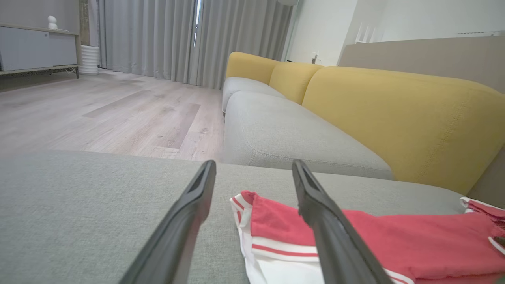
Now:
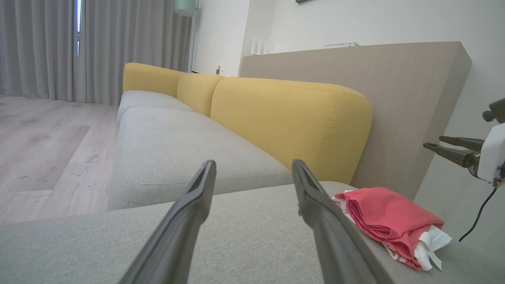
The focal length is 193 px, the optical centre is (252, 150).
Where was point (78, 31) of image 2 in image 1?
[196, 25]
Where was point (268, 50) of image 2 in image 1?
[376, 38]
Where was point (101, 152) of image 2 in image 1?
[209, 126]
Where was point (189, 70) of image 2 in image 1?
[283, 59]
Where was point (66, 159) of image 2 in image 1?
[185, 128]
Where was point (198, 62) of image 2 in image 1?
[293, 51]
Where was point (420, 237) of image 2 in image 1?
out of view
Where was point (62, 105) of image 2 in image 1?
[180, 86]
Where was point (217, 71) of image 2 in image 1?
[313, 60]
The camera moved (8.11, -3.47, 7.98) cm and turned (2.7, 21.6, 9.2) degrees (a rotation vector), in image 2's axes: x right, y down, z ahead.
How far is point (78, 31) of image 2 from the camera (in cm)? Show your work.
Match in image 1: (196, 25)
Lens distortion: too large to triangulate
Depth ~ 243.6 cm
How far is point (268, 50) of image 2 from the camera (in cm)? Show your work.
Match in image 1: (376, 38)
Lens distortion: small
Corrected for the turn = (376, 38) rotated by (-2.7, -21.6, -9.2) degrees = (274, 53)
Parallax in x = 274 - 268 = 6 px, too small to triangulate
Depth ~ 184.2 cm
